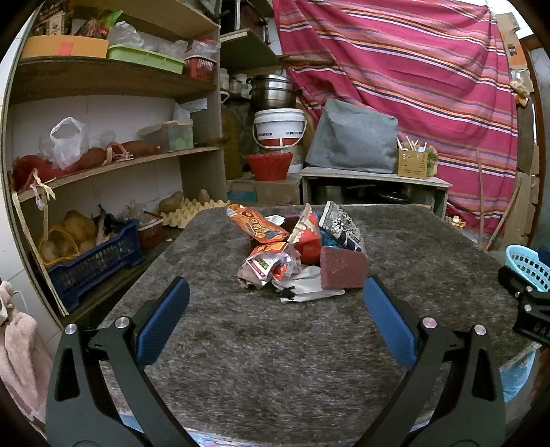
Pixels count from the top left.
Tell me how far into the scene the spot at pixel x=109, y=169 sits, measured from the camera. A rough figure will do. 40 cm
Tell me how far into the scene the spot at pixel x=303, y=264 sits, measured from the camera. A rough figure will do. 34 cm
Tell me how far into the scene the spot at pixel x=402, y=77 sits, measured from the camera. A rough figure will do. 93 cm
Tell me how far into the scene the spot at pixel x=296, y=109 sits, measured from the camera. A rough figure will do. 107 cm
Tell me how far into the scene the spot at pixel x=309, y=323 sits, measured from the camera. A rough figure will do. 23 cm
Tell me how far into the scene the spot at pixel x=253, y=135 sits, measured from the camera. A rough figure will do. 119 cm
